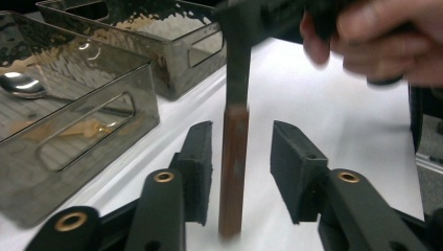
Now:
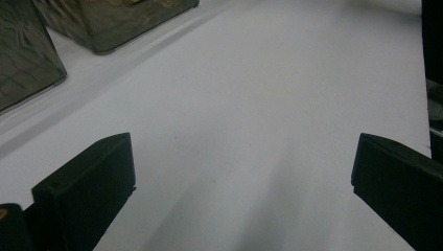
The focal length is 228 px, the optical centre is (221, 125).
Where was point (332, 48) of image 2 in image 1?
hidden
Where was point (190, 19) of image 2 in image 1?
[147, 147]
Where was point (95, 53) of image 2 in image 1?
[22, 227]
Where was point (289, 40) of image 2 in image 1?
[258, 162]
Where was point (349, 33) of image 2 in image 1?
[328, 138]
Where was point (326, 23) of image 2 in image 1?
[302, 126]
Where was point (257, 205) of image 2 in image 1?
out of view
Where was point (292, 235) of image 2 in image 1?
out of view
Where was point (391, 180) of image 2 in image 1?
on the gripper
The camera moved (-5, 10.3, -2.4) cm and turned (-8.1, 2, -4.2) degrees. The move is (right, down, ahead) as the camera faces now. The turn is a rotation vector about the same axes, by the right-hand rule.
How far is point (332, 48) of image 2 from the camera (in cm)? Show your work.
Same point in image 1: hidden, so can't triangulate
Depth: about 25.7 cm
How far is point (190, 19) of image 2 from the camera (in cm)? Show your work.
Same point in image 1: (147, 147)
Lens distortion: small
Corrected for the turn = (147, 147) rotated by (8.1, -2, 4.2) degrees = (138, 109)
Parallax in y = 109 - 19 = 90 px
Pixels from centre = 109 - 125 = -16 px
Depth = (focal length * move down - pixels from centre * move ahead) / parallax = (228 * 10.3 - (-16) * (-2.4)) / 90 = (2348.4 - 38.4) / 90 = 2310 / 90 = 25.7 cm
